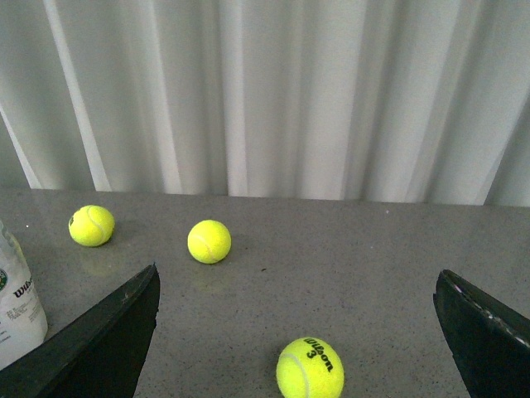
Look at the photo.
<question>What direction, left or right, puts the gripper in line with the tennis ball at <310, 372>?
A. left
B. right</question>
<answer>B. right</answer>
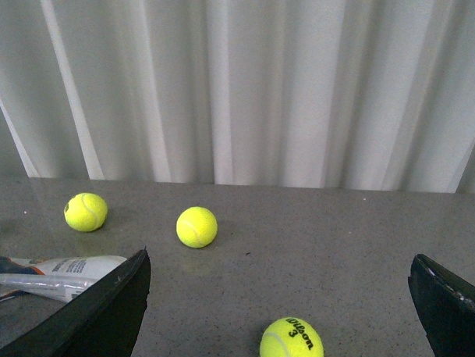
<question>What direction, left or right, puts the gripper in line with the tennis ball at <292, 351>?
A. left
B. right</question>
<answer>B. right</answer>
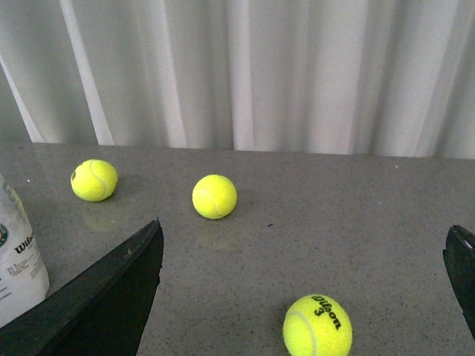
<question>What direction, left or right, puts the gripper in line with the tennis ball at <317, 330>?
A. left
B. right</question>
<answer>B. right</answer>
